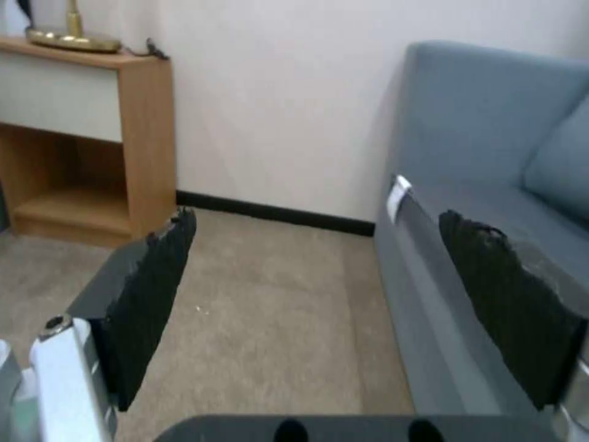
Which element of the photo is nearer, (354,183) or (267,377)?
(267,377)

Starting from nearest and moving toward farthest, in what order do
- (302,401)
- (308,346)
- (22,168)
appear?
(302,401) → (308,346) → (22,168)

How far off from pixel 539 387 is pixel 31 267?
1125mm

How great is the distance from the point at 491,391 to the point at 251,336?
0.533 meters

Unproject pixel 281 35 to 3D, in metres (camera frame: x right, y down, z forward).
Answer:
(-0.050, -0.500, 1.055)

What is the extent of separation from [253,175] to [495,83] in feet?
2.799

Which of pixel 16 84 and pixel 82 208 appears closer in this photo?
pixel 16 84

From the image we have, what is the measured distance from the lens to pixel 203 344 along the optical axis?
73.0 centimetres

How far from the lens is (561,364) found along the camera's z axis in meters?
0.073

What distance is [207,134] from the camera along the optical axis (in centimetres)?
117.0

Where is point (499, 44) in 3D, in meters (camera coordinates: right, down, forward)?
(0.694, -0.458, 1.008)

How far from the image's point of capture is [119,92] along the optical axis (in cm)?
80.9

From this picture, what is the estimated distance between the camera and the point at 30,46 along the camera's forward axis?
0.776 m

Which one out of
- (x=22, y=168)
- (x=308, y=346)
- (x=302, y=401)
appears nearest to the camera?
(x=302, y=401)

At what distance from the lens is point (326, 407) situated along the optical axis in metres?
0.646

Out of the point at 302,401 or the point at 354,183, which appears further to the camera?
the point at 354,183

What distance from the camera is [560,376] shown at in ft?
0.243

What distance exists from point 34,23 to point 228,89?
708 millimetres

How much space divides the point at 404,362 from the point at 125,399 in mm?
746

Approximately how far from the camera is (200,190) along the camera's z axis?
1.233 metres

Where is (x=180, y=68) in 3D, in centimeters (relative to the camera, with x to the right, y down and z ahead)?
(-42.9, -43.4, 111.0)

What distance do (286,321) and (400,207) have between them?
1.273 feet

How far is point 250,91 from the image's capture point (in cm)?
111.7
